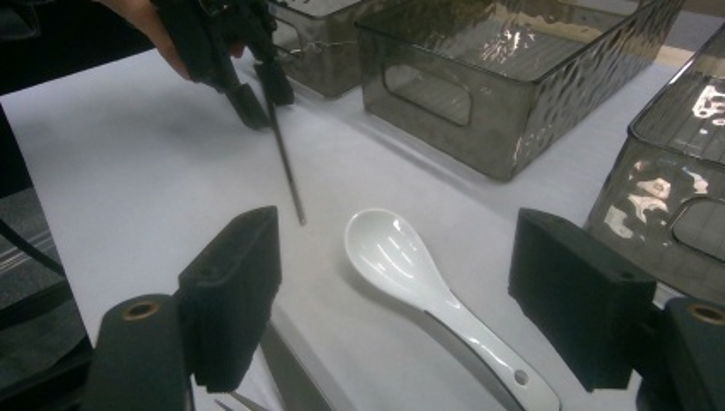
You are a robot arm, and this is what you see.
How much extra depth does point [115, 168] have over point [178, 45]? Point [115, 168] sits 1.8 inches further back.
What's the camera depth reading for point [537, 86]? Point [537, 86] sits about 8.2 inches away.
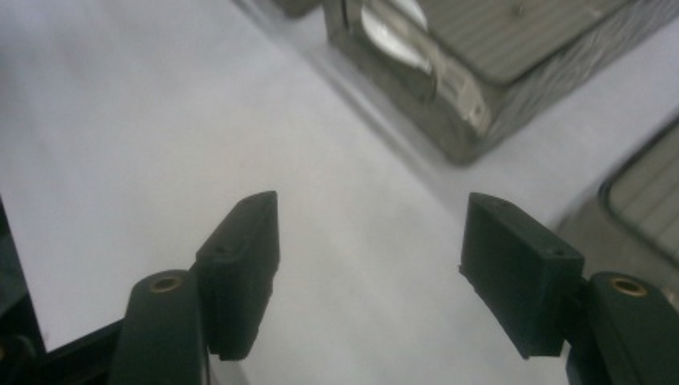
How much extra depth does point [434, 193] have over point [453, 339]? Point [434, 193] sits 1.3 inches further back.
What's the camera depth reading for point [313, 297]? Point [313, 297] sits about 7.6 inches away.
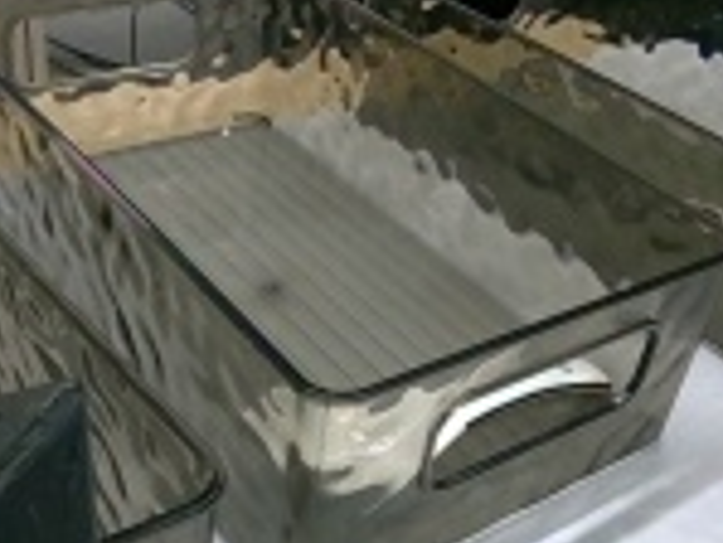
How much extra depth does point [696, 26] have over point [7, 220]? Point [696, 26] sits 6.5 inches further back.
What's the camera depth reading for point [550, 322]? Point [550, 322] sits about 10.1 inches away.
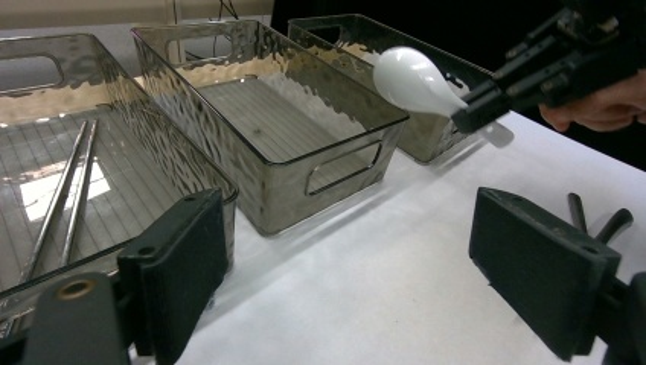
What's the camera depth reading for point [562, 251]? Point [562, 251] sits about 2.6 inches away.
